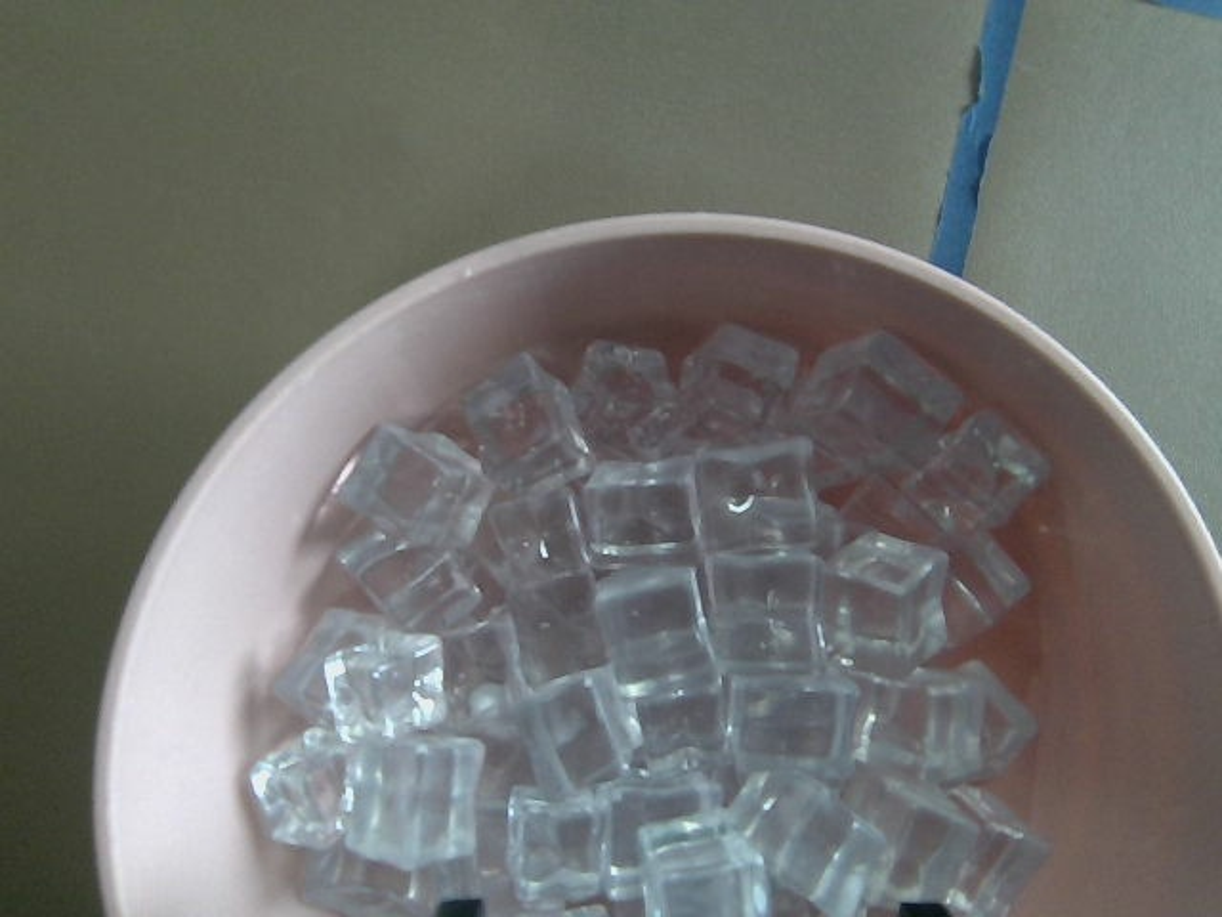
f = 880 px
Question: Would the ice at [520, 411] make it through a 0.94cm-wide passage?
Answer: no

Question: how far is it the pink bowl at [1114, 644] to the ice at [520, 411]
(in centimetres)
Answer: Taking depth into account, the pink bowl at [1114, 644] and the ice at [520, 411] are 13.3cm apart.

